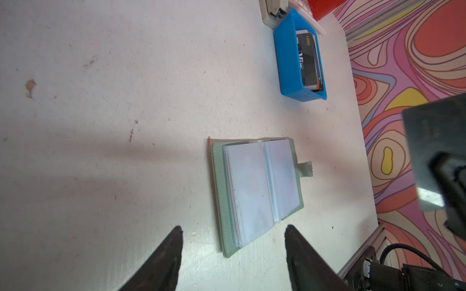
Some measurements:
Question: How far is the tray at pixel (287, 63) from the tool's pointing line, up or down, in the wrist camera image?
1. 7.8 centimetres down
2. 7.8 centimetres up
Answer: 2. 7.8 centimetres up

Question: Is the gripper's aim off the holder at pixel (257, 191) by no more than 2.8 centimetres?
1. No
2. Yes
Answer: 1. No

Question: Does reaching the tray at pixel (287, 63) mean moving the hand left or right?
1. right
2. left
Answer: 1. right

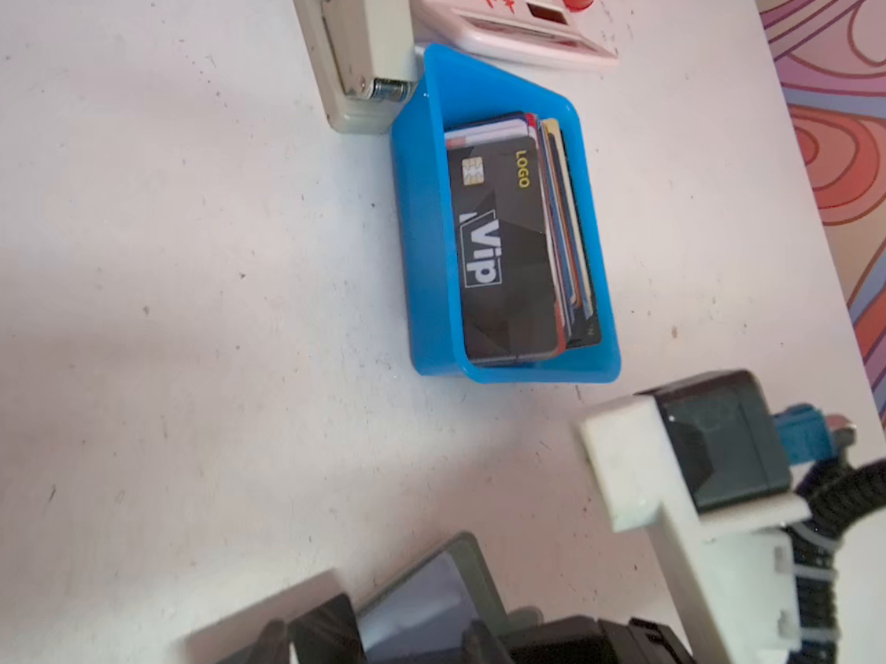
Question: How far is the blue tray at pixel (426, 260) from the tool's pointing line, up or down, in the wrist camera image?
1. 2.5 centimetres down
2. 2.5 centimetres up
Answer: 2. 2.5 centimetres up

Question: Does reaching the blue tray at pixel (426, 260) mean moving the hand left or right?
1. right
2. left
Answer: 1. right

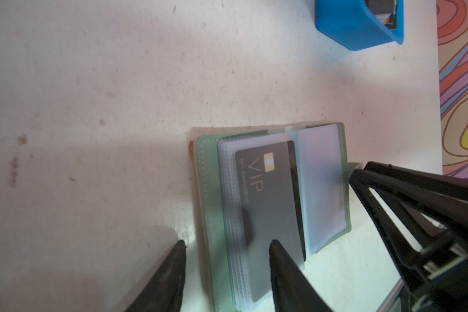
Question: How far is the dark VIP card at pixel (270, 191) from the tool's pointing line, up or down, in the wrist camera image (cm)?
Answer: 1.2 centimetres up

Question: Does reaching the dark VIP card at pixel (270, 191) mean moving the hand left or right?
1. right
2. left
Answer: 1. right

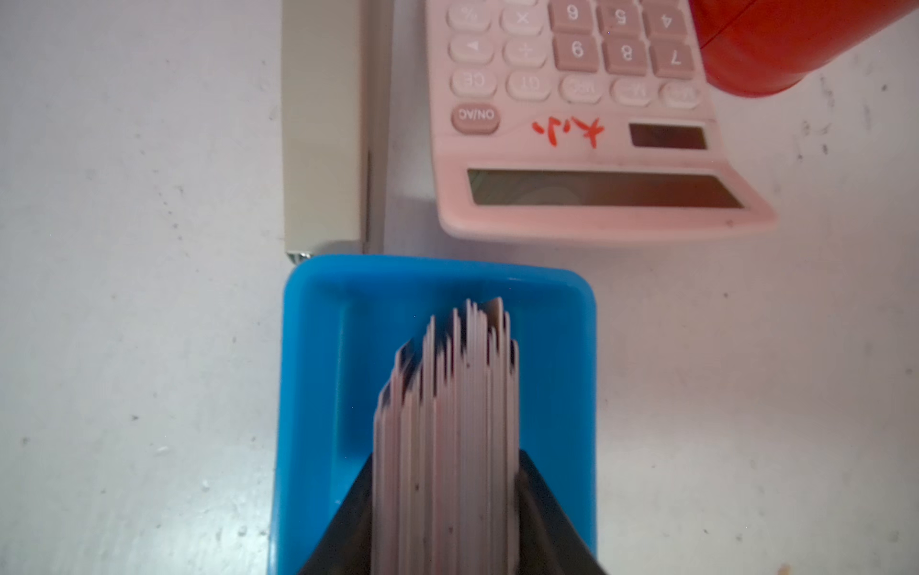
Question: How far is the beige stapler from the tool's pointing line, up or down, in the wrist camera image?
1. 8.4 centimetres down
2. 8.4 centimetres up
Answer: 2. 8.4 centimetres up

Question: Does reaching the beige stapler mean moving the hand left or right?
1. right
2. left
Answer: 2. left

